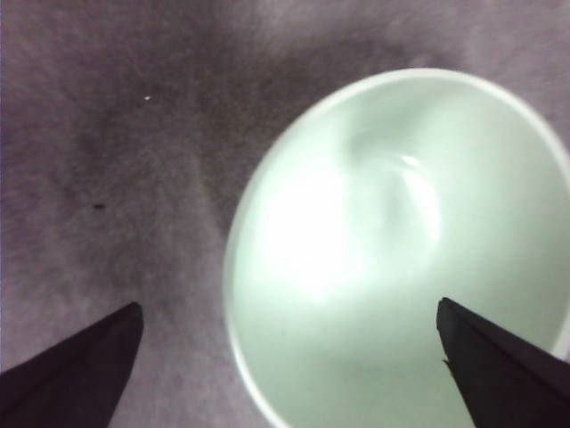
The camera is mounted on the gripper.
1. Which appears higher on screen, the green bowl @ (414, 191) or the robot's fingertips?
The green bowl @ (414, 191)
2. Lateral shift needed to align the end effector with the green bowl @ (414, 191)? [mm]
Right by 58mm
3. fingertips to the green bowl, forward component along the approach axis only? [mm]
About 81mm
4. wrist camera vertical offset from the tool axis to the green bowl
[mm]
Up by 14mm
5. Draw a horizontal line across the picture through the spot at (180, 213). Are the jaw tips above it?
No
